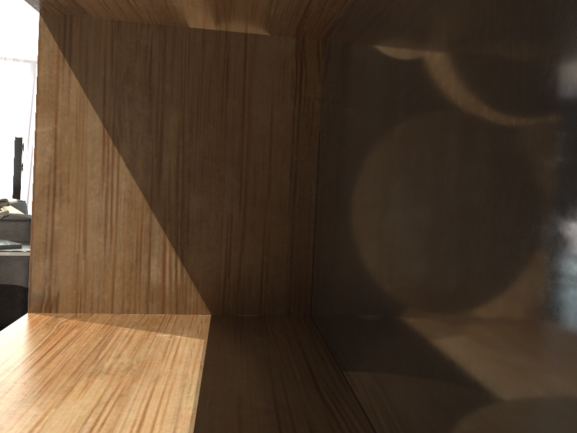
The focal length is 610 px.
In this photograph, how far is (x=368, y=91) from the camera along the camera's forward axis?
0.40 metres

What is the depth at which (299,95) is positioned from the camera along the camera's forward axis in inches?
24.4

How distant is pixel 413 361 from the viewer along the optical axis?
0.92ft

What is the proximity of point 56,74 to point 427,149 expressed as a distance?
444 mm

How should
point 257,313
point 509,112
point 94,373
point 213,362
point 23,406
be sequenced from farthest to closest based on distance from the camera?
point 257,313
point 213,362
point 94,373
point 23,406
point 509,112

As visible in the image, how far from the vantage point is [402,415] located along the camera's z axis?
0.97 feet

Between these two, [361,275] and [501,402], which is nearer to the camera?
[501,402]

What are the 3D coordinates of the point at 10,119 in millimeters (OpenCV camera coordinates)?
(-3930, -1381, 9082)

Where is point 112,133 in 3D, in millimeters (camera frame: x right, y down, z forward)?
(-169, -80, 607)

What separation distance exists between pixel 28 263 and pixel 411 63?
12.9 feet

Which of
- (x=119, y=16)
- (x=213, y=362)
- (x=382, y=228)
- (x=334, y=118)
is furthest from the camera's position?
(x=119, y=16)

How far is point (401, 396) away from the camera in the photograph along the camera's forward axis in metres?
0.30

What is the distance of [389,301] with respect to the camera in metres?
0.33

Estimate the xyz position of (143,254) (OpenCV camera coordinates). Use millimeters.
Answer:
(-141, 36, 618)

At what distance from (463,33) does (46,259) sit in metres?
0.49

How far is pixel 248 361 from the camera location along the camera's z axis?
476 millimetres

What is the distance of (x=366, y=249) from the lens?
1.27 ft

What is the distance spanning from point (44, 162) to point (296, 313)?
0.93 ft

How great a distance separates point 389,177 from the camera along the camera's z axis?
13.2 inches

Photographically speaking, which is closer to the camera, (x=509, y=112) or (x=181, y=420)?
(x=509, y=112)

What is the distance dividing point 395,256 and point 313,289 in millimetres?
313

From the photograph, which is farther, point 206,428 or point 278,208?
point 278,208

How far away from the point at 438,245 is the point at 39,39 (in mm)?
487
